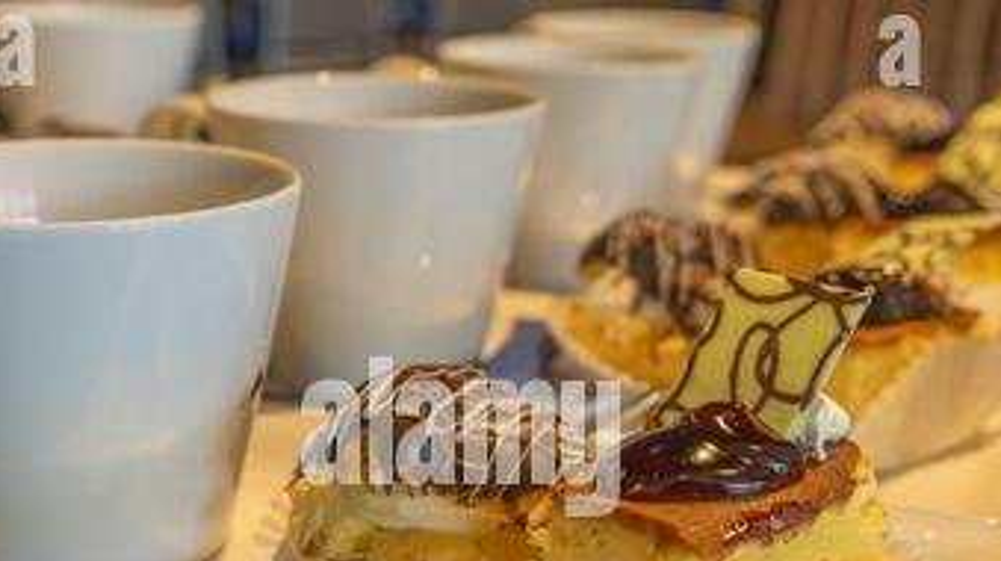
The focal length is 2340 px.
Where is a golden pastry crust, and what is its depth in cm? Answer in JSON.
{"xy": [406, 550], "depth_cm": 42.6}
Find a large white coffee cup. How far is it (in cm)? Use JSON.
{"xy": [69, 338], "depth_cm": 40.6}
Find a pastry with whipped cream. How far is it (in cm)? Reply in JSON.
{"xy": [724, 518], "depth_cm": 38.8}
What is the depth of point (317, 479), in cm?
43.4
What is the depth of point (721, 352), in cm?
43.0
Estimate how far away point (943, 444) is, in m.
0.508
